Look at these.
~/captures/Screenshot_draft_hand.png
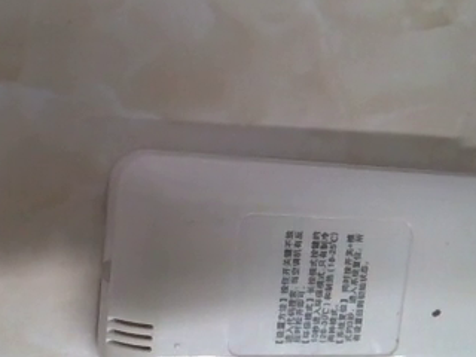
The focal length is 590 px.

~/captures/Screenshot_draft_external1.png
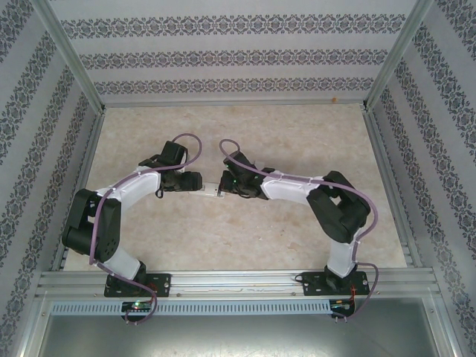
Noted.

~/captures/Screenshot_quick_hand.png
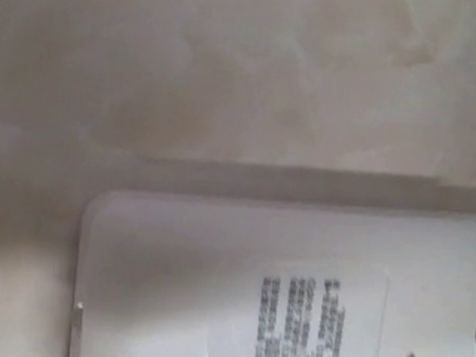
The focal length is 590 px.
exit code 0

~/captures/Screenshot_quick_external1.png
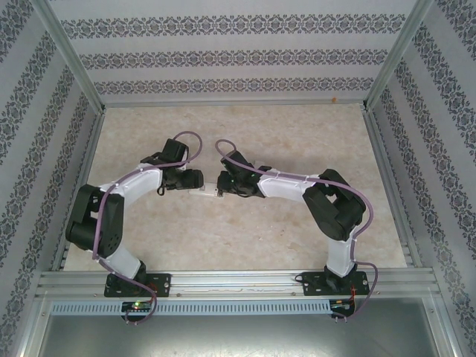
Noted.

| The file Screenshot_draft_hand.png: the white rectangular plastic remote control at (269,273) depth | 0.130 metres |
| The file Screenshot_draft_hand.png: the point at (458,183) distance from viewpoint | 0.148 metres |
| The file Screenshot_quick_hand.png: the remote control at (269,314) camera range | 0.128 metres |
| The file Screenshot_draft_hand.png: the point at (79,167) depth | 0.131 metres |
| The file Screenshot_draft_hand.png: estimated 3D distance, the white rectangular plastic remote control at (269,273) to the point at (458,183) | 0.052 metres |
